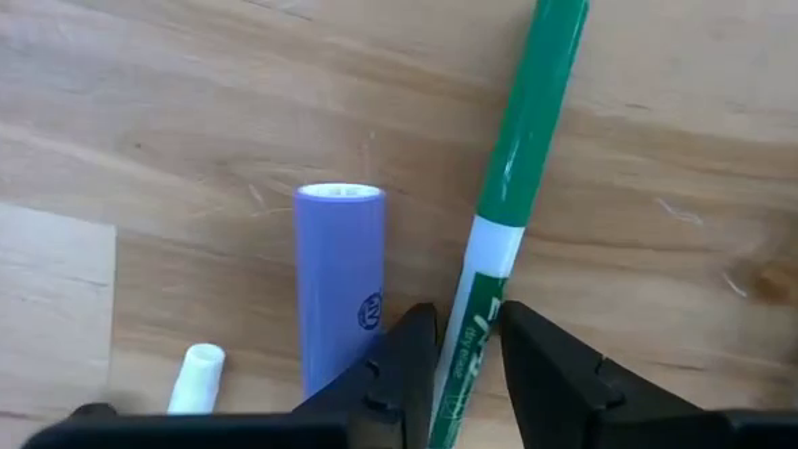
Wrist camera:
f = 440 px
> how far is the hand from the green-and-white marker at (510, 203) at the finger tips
34 millimetres
